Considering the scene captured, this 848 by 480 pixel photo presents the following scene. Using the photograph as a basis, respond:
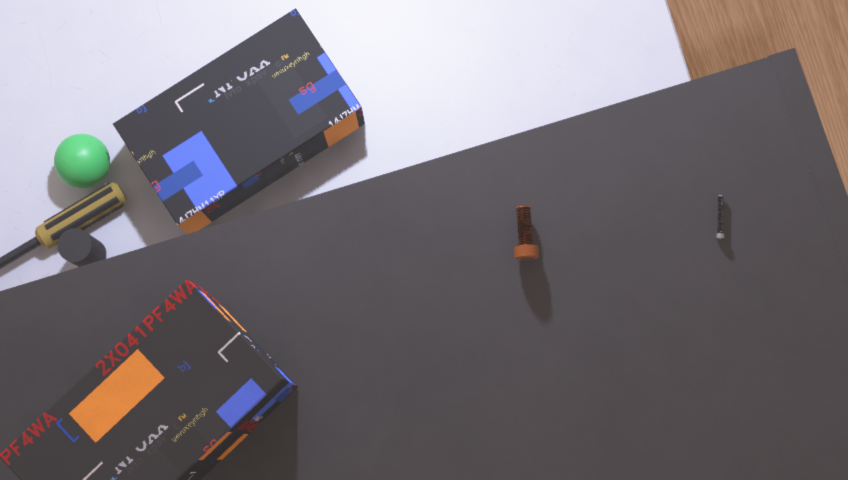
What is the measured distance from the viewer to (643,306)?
76.3 cm

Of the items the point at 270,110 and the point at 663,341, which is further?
the point at 270,110

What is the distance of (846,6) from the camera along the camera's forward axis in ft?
6.83

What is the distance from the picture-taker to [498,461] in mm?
752

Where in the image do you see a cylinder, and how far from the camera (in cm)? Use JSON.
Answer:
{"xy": [80, 247], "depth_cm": 111.6}

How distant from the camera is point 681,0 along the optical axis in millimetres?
2084

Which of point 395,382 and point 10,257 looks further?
point 10,257

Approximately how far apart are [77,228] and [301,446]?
430 mm

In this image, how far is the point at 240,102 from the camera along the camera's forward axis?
112.5 cm

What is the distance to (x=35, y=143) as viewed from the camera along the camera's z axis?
46.54 inches

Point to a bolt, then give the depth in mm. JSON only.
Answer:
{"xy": [525, 235], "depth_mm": 760}

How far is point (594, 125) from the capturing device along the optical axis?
30.59 inches

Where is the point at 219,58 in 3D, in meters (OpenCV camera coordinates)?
(-0.156, -0.138, 1.130)

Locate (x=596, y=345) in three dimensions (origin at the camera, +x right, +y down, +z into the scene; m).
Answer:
(0.088, 0.054, 0.760)

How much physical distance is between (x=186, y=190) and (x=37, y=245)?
0.14 m

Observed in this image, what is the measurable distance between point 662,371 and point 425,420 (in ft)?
0.41

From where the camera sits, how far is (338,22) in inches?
47.07

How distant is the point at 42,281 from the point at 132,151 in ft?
1.20
